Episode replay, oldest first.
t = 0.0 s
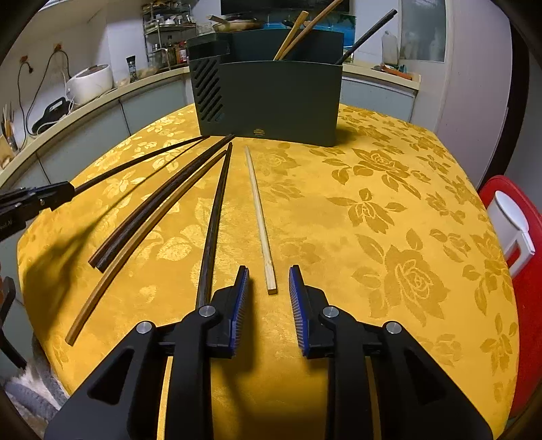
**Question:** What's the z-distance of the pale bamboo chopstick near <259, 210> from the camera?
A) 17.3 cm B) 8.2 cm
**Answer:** A)

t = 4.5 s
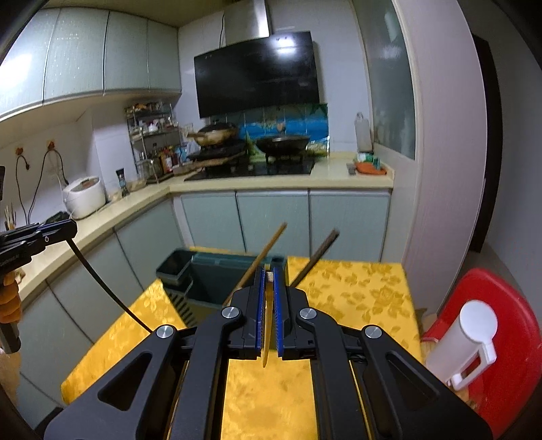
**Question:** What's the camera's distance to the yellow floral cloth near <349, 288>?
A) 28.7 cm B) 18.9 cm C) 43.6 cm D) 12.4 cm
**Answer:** C)

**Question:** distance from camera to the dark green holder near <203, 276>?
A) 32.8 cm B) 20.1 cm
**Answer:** A)

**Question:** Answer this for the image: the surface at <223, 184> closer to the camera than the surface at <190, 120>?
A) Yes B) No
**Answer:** A)

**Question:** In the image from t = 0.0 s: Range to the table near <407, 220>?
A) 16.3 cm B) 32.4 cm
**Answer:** A)

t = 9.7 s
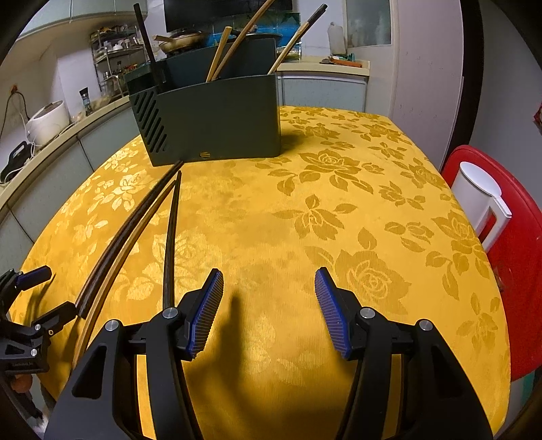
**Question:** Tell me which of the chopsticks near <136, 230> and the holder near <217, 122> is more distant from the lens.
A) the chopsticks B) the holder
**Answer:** B)

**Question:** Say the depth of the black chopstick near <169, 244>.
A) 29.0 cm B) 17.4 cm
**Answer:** B)

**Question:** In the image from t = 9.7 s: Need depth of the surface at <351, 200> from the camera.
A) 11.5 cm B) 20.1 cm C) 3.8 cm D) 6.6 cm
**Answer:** B)

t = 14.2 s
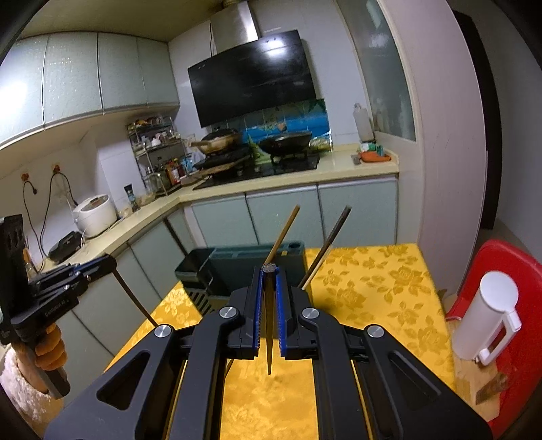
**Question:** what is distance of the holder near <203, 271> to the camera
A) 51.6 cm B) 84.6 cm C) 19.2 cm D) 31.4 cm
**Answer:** D)

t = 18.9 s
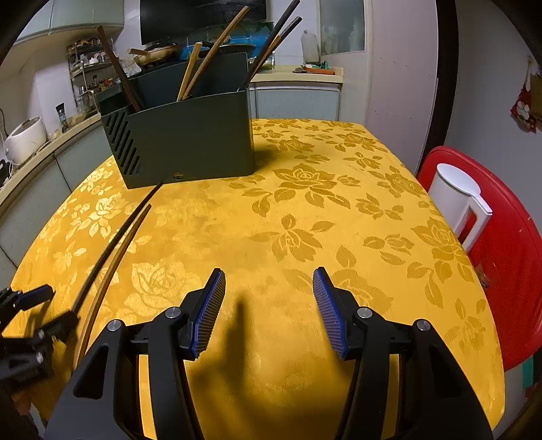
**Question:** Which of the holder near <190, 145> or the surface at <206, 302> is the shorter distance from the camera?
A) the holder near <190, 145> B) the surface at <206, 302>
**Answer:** B)

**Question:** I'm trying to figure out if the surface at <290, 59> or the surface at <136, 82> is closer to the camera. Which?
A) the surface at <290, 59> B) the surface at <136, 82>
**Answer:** B)

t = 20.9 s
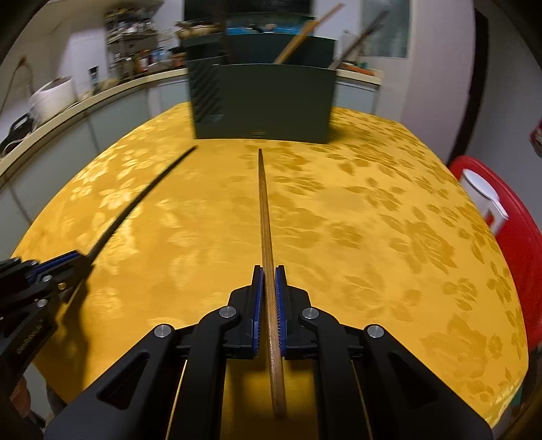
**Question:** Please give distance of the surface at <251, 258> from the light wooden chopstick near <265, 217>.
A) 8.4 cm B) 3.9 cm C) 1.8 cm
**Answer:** B)

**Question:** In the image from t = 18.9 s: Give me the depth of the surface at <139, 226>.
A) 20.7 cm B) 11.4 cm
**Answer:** A)

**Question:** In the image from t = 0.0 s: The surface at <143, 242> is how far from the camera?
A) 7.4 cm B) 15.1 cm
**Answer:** B)

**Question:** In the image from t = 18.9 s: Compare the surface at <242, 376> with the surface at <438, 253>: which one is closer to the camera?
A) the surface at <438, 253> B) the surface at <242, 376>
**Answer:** B)

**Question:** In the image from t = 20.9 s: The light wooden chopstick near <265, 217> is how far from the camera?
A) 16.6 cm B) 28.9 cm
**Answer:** A)

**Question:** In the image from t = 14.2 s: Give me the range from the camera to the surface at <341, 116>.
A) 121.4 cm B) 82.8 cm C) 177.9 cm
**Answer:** A)

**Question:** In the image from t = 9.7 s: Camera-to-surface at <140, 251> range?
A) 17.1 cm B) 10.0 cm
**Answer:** A)

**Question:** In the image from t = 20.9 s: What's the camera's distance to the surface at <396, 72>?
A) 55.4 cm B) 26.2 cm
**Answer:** A)

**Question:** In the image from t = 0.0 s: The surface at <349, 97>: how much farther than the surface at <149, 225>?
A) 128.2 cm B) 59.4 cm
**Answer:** B)

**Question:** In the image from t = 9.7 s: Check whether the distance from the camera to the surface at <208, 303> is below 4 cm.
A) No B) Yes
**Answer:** A)

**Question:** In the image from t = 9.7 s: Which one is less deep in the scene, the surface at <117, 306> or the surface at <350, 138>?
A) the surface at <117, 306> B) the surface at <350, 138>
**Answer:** A)

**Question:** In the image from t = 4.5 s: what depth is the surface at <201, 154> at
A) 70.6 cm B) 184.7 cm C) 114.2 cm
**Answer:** C)

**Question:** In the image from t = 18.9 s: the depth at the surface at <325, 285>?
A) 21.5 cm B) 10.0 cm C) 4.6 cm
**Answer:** B)

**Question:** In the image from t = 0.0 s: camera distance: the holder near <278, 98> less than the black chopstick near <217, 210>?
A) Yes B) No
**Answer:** B)

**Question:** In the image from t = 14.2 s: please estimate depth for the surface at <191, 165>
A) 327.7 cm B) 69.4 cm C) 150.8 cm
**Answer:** C)

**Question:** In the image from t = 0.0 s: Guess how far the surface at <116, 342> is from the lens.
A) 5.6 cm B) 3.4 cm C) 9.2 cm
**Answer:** C)

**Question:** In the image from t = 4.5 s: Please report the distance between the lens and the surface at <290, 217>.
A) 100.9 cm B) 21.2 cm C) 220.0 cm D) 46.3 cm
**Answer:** A)

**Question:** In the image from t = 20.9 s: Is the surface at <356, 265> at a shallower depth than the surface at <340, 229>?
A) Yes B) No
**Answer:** A)

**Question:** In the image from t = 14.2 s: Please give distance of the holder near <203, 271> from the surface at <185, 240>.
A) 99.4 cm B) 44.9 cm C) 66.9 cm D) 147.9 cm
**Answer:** A)

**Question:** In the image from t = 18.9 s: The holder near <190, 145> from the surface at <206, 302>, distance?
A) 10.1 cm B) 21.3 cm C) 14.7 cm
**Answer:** B)

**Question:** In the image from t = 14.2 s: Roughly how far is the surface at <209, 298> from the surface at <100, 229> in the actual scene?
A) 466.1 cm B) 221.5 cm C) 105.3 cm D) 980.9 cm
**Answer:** C)

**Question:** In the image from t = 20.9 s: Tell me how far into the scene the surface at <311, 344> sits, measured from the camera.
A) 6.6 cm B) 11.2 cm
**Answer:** A)

